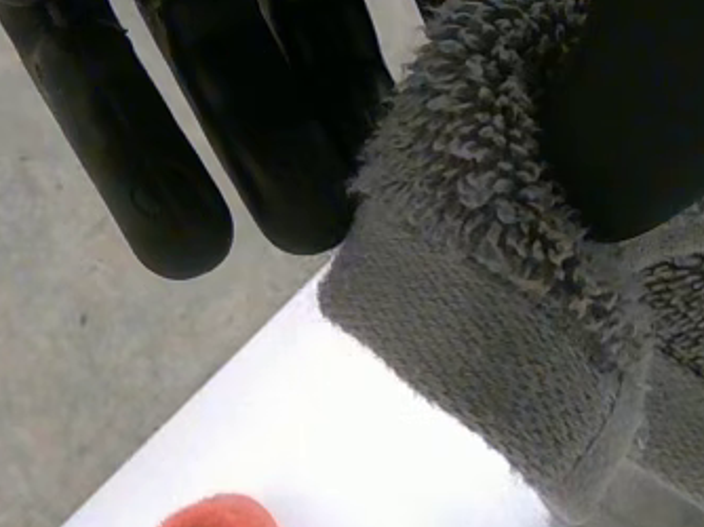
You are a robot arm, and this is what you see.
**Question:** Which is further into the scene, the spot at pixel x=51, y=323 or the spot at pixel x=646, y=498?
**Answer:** spot at pixel x=51, y=323

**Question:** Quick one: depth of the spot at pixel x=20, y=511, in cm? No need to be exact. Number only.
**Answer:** 61

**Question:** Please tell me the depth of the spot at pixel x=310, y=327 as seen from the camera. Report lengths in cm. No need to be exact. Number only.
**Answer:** 59

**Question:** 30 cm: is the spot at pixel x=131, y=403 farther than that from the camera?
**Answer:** Yes.

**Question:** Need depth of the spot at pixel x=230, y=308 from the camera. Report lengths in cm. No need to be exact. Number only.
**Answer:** 66

